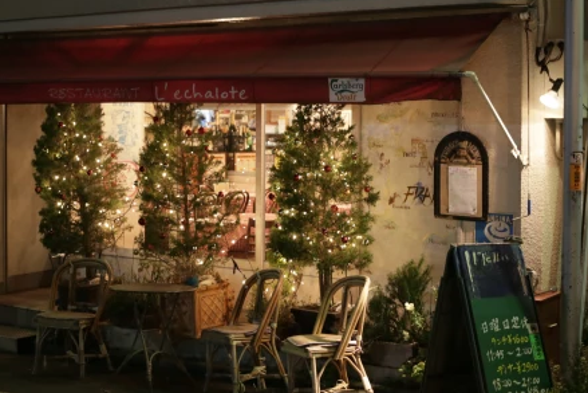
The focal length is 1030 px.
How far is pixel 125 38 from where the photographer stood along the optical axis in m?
12.3

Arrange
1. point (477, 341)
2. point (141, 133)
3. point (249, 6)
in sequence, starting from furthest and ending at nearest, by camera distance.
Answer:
point (141, 133) > point (249, 6) > point (477, 341)

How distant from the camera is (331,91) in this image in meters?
9.69

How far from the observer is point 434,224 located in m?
10.6

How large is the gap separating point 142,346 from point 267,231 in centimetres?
220

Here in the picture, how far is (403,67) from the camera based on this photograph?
9.36 meters

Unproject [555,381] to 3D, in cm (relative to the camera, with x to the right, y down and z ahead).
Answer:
(215, 152, 856)

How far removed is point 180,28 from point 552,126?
176 inches

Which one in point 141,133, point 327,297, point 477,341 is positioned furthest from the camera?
point 141,133

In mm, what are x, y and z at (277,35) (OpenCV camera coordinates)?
(-173, -1728, 10994)

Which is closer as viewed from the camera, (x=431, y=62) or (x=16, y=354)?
(x=431, y=62)

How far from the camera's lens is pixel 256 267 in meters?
12.0

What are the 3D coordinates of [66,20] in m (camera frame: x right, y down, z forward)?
(-2.83, -2.18, 12.66)

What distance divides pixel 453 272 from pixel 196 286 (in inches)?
150

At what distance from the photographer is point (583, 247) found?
885 cm

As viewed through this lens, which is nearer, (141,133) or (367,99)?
(367,99)

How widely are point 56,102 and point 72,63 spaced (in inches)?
24.3

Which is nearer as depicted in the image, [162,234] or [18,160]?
[162,234]

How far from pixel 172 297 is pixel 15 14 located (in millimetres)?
4688

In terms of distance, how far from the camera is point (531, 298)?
8317 mm

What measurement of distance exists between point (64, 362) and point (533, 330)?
5366 mm

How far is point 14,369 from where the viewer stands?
11.0 metres

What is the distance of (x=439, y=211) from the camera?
10.3 m
